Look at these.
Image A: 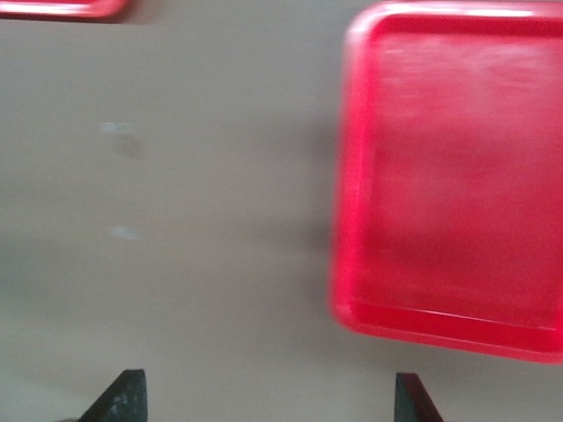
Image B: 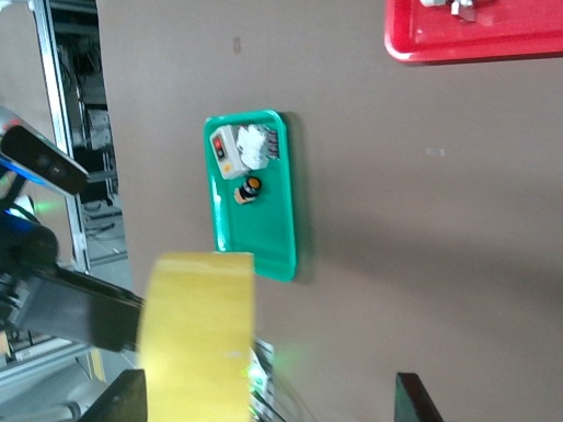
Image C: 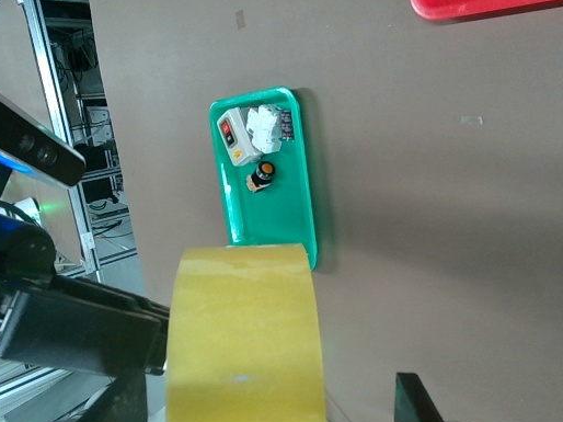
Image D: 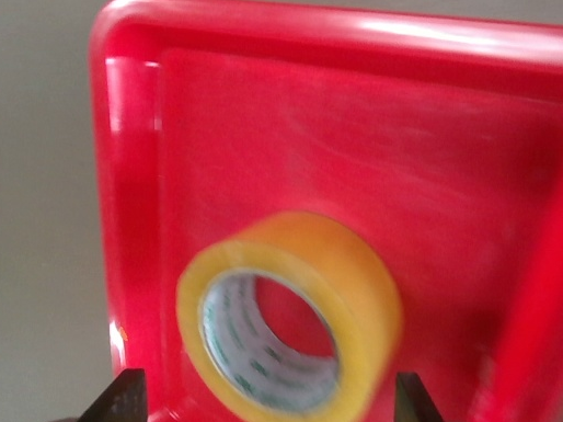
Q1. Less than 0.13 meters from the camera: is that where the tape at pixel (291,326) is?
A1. Nope

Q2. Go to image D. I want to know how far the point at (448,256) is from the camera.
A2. 0.199 meters

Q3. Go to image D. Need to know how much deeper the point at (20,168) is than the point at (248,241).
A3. 0.160 meters

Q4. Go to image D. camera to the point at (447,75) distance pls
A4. 0.171 meters

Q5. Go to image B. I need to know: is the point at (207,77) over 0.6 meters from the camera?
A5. Yep

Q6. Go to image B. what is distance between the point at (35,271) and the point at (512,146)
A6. 0.510 meters

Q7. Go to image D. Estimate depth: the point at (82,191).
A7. 0.326 meters

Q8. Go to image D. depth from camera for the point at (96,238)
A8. 0.334 meters

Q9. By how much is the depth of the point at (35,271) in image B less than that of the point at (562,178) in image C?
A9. 0.206 meters

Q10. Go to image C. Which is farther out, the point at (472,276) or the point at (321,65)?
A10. The point at (321,65)

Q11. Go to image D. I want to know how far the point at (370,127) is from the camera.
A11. 0.201 meters

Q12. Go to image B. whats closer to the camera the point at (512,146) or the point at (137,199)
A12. The point at (512,146)

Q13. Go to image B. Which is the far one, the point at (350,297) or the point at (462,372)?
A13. The point at (350,297)

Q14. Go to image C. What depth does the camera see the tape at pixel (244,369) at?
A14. 0.132 meters

